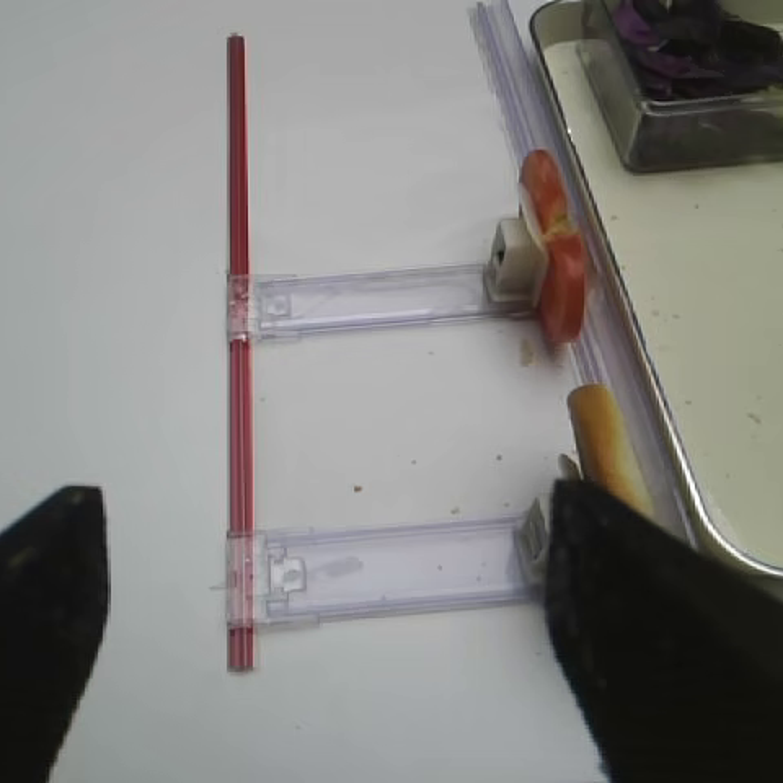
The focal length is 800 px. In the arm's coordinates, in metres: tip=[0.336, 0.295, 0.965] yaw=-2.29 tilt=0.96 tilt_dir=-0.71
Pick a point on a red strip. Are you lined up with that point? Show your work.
Red strip: pixel (242, 431)
Where the gripper would land if lowered straight down: (329, 742)
Gap right in the picture: about -0.038 m
Gap up in the picture: about 0.130 m
Picture right, in the arm's axes = (cos(yaw), sin(yaw)) = (cos(-2.29), sin(-2.29)) = (-0.659, -0.752)
Picture up, in the arm's axes = (-sin(yaw), cos(yaw)) = (0.752, -0.659)
Move = gap right * picture right + gap up * picture up = -0.038 * (-0.659, -0.752) + 0.130 * (0.752, -0.659) = (0.123, -0.057) m
New position = tip + move = (0.336, 0.295) + (0.123, -0.057) = (0.459, 0.238) m
Distance to move = sqrt(0.123^2 + (-0.057)^2) = 0.136 m
Lined up (within 0.02 m)? 0.136 >= 0.02, so no
